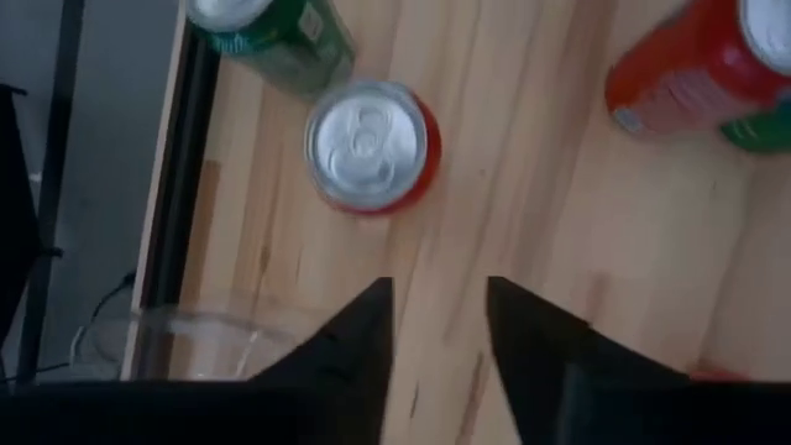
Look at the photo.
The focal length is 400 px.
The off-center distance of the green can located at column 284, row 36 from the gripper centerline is 65 millimeters to the left.
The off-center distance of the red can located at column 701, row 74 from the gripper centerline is 122 millimeters to the right.
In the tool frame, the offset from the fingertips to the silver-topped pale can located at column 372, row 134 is 21 millimeters to the left, 34 millimeters up and 76 millimeters forward.
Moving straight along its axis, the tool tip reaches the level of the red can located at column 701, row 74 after 89 millimeters.
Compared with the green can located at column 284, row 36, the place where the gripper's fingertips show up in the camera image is lower.
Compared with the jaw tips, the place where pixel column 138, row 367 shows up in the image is lower.
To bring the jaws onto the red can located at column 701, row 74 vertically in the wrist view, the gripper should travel 59 millimeters up.
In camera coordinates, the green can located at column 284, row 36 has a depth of 191 millimeters.
